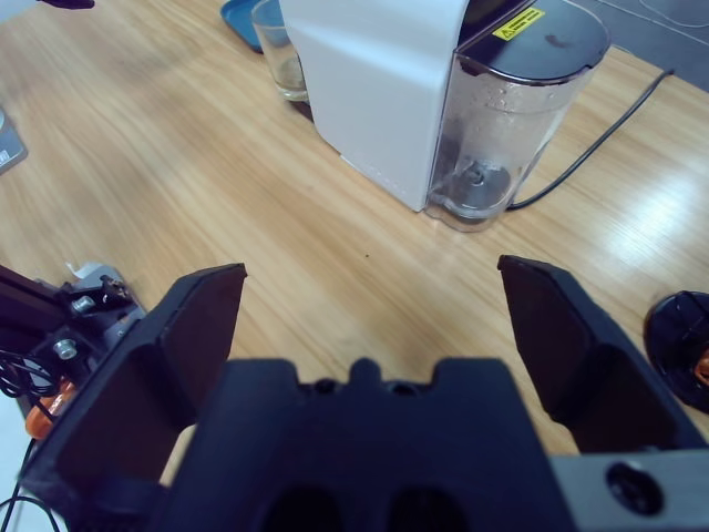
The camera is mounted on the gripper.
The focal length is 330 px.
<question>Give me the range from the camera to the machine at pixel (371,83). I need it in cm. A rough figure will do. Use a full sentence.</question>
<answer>In this image, the depth of the machine at pixel (371,83) is roughly 27 centimeters.</answer>
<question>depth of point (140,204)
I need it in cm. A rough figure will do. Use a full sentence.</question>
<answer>The distance between the lens and point (140,204) is 38 centimeters.</answer>
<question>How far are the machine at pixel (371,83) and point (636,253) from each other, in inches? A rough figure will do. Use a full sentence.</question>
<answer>The real-world distance between the machine at pixel (371,83) and point (636,253) is approximately 12 inches.</answer>
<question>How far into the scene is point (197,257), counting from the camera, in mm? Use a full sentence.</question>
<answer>Relative to the camera, point (197,257) sits at a depth of 347 millimeters.</answer>
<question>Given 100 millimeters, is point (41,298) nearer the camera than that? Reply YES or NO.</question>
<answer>NO.</answer>
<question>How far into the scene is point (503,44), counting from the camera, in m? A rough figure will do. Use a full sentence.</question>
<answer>Point (503,44) lies at roughly 0.21 meters from the camera.</answer>
